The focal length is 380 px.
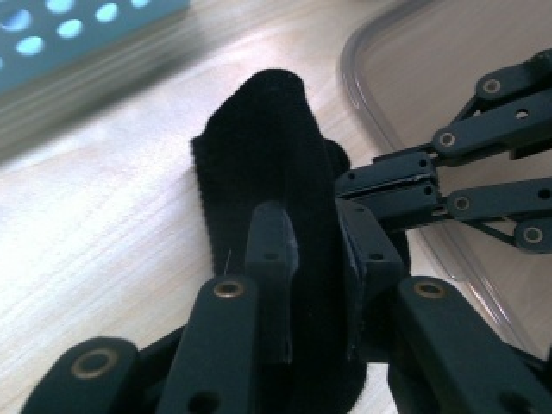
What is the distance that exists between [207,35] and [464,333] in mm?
167

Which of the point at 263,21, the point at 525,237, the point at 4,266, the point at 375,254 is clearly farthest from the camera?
the point at 263,21

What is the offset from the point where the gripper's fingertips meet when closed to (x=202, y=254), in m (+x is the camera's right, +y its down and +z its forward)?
(-0.040, 0.013, 0.047)

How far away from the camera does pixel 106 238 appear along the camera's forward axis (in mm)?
150

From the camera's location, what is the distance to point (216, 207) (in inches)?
5.83

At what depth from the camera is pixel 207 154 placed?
0.15 meters

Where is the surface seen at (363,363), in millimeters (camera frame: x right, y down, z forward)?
(19, 35, 84)

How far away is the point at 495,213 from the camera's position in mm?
121

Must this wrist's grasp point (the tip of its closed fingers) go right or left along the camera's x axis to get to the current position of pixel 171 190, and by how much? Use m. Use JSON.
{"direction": "left", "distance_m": 0.053}

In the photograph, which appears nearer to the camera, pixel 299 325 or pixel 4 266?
pixel 299 325

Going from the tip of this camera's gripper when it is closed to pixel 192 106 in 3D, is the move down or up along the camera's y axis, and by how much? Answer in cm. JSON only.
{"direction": "up", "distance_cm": 5.3}

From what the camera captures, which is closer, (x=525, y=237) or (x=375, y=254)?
(x=375, y=254)

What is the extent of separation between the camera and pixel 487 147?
0.429 feet

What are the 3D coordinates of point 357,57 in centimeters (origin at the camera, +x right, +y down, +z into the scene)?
(4.4, -8.0, 20.1)

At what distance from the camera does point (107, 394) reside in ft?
0.16

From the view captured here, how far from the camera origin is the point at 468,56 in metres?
0.23

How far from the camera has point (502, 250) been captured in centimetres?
21.3

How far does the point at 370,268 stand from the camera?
2.98 inches

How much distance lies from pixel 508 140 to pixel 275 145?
3.35 inches

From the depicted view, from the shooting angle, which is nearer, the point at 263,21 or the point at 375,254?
the point at 375,254

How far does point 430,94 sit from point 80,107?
0.18 metres

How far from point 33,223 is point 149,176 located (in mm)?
47

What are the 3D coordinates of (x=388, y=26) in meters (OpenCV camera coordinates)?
(0.064, -0.102, 0.210)

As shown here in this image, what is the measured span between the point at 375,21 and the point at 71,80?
0.16 meters

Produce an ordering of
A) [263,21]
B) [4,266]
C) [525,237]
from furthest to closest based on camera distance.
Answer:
[263,21] → [4,266] → [525,237]

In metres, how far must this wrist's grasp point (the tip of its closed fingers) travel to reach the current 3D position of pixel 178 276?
0.07

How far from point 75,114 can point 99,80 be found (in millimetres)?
18
